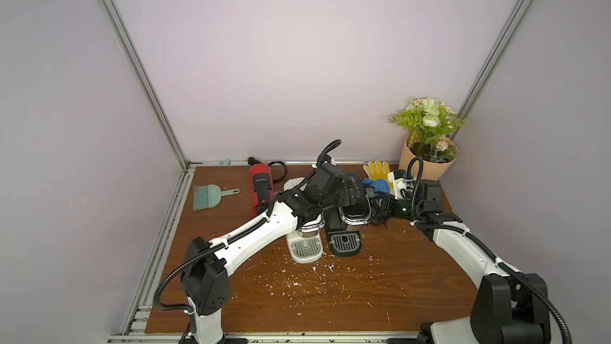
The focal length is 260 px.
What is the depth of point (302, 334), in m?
0.798
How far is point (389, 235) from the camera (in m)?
0.987
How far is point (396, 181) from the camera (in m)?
0.790
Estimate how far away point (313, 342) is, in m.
0.779
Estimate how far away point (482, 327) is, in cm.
45.3
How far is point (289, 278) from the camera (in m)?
0.889
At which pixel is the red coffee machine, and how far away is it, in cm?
(262, 179), 91.3 cm
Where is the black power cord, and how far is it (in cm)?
(251, 160), 124.2 cm
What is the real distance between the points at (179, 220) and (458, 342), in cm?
96.4
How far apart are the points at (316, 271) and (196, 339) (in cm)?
42.0
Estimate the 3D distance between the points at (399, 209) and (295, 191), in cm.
34.5
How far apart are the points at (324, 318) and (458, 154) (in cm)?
78.1
